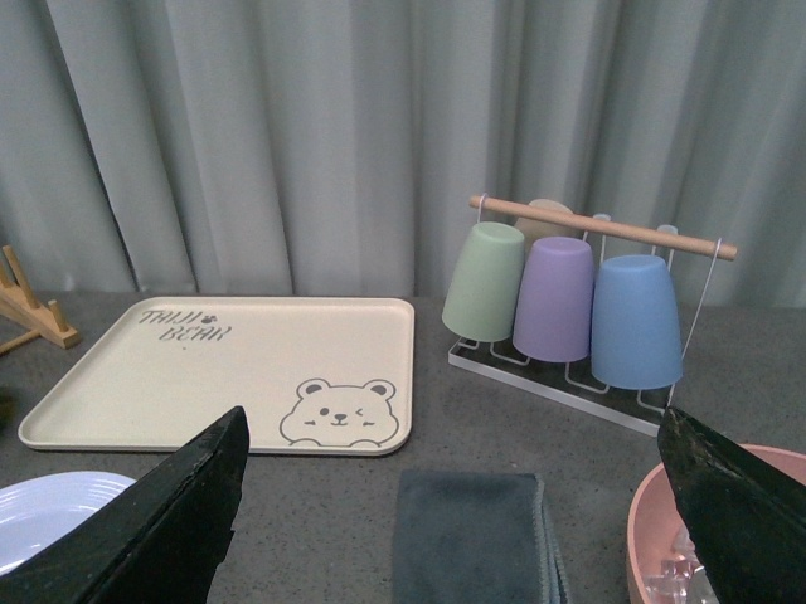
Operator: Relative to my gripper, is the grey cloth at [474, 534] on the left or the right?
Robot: It's right for the grey cloth.
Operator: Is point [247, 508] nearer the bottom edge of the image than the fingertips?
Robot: Yes.
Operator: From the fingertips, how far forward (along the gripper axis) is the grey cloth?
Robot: Roughly 0.164 m ahead of the tips.
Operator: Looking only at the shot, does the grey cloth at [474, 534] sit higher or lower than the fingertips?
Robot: In the shot, the grey cloth at [474, 534] appears lower than the fingertips.
